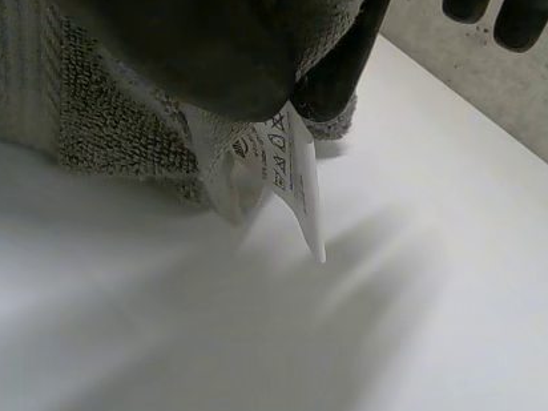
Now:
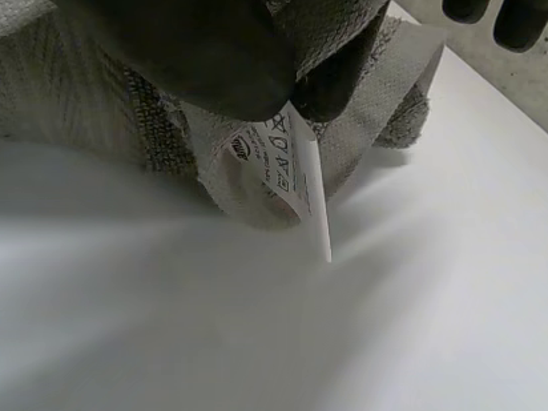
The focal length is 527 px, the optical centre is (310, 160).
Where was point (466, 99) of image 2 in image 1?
[410, 92]
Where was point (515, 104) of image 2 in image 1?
[461, 95]
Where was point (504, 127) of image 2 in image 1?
[449, 117]
